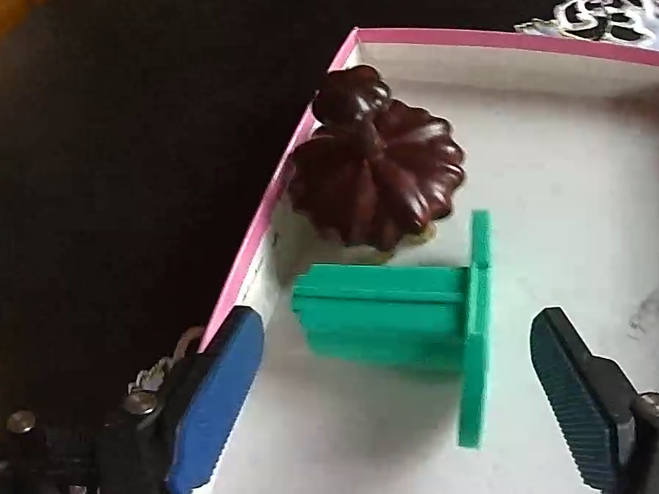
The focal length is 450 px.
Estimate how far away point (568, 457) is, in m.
0.117
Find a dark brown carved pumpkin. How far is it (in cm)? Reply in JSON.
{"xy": [381, 178], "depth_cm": 14.6}
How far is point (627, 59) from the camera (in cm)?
17.8
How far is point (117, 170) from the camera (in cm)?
22.5
